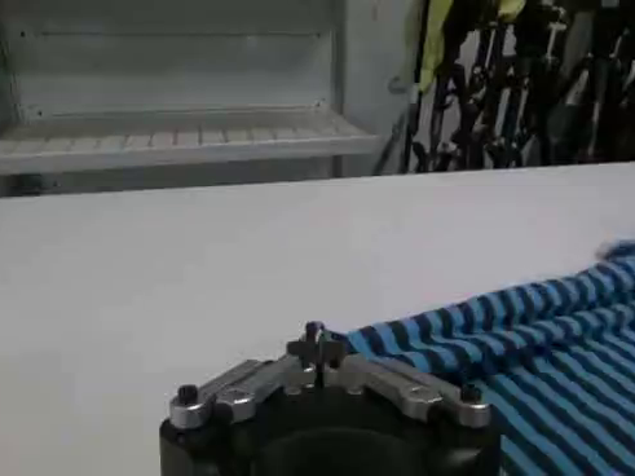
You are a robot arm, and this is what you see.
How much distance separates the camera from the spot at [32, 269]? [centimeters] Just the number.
34.0
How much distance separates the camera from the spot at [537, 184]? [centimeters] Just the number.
57.8
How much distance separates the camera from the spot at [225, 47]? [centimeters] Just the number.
118.7
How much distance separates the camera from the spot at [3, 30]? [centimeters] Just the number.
101.8
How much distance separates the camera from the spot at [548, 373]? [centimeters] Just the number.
25.3
